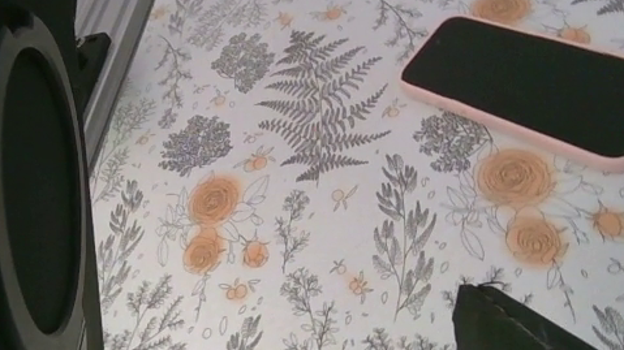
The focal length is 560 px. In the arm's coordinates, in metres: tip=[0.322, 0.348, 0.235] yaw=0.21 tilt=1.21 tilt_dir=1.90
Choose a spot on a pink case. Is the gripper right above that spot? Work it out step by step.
Pink case: pixel (614, 165)
Where the gripper would land: below the picture
Gap right in the picture ≈ 0.142 m
Gap up in the picture ≈ 0.153 m
Picture right, in the arm's axes = (cos(yaw), sin(yaw)) = (cos(0.21), sin(0.21)) = (0.978, 0.208)
Picture up, in the arm's axes = (-sin(yaw), cos(yaw)) = (-0.208, 0.978)
Move = gap right · picture right + gap up · picture up = 0.142 · (0.978, 0.208) + 0.153 · (-0.208, 0.978) = (0.107, 0.179) m
New position = tip + move = (0.322, 0.348) + (0.107, 0.179) = (0.429, 0.527) m
Length of the move = √(0.107² + 0.179²) = 0.209 m
Lined up (within 0.02 m)? 0.209 ≥ 0.02, so no
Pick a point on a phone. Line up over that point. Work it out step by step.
Phone: pixel (568, 95)
Where the gripper would land: below the picture
Gap right in the picture ≈ 0.136 m
Gap up in the picture ≈ 0.203 m
Picture right, in the arm's axes = (cos(yaw), sin(yaw)) = (cos(0.21), sin(0.21)) = (0.978, 0.208)
Picture up, in the arm's axes = (-sin(yaw), cos(yaw)) = (-0.208, 0.978)
Move = gap right · picture right + gap up · picture up = 0.136 · (0.978, 0.208) + 0.203 · (-0.208, 0.978) = (0.091, 0.227) m
New position = tip + move = (0.322, 0.348) + (0.091, 0.227) = (0.413, 0.575) m
Length of the move = √(0.091² + 0.227²) = 0.245 m
Lined up before moving (within 0.02 m)? 0.245 ≥ 0.02, so no
